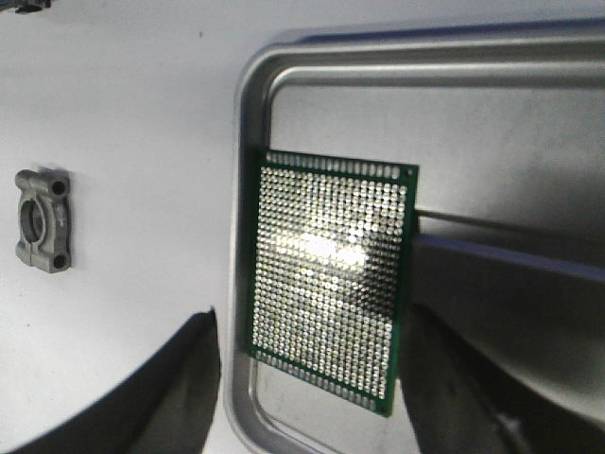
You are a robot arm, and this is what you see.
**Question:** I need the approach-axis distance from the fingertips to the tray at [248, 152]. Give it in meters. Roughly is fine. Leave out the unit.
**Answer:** 0.06

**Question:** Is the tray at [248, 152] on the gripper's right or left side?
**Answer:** left

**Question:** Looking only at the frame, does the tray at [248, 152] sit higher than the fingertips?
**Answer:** yes

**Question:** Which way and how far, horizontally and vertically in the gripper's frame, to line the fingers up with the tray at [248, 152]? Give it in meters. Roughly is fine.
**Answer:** left 0.02 / up 0.03

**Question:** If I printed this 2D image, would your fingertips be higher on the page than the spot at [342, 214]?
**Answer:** no

